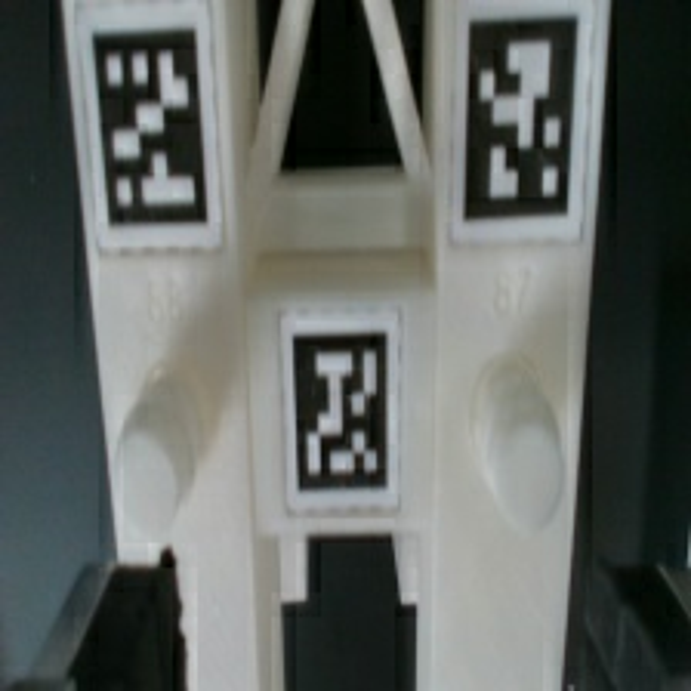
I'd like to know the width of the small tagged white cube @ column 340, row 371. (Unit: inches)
0.9 in.
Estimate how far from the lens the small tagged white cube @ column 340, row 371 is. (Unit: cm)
9.7 cm.
